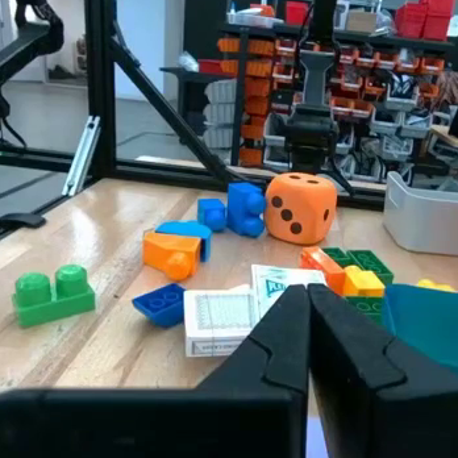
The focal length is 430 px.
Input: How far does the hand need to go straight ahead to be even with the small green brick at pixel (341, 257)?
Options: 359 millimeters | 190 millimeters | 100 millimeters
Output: 359 millimeters
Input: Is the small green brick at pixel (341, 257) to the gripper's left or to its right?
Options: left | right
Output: right
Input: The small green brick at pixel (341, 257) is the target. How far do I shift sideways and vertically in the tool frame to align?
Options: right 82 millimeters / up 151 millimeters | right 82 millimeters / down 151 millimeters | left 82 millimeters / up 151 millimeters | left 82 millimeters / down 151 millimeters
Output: right 82 millimeters / down 151 millimeters
